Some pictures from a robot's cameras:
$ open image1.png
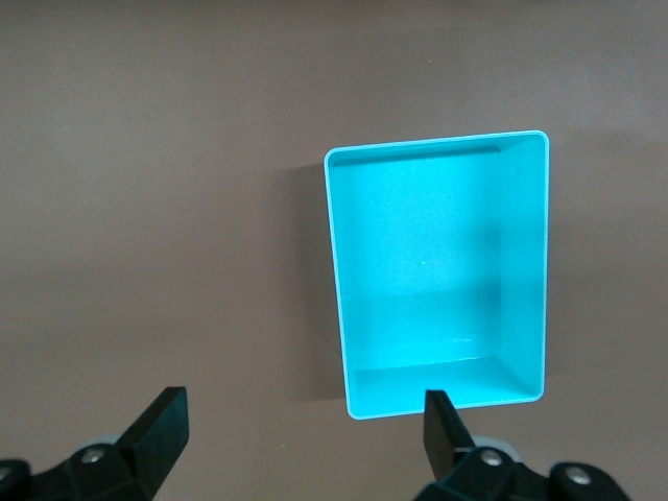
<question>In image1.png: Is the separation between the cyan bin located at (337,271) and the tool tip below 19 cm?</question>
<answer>No</answer>
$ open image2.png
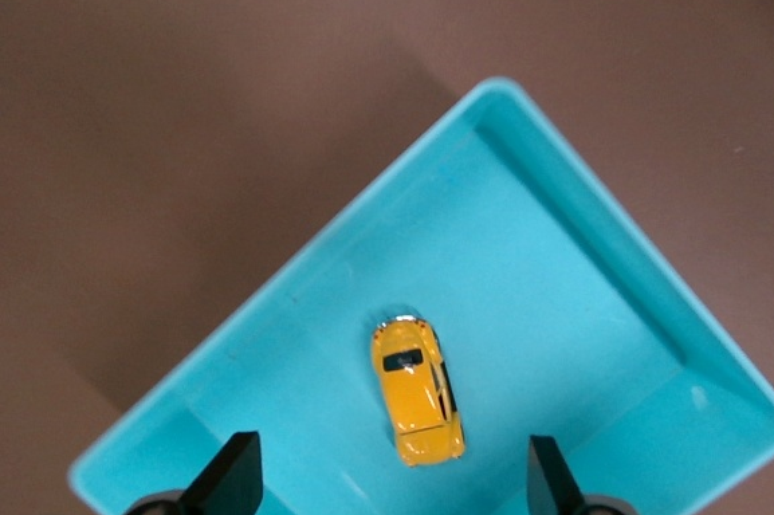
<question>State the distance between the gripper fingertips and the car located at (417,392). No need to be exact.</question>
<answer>About 17 cm</answer>
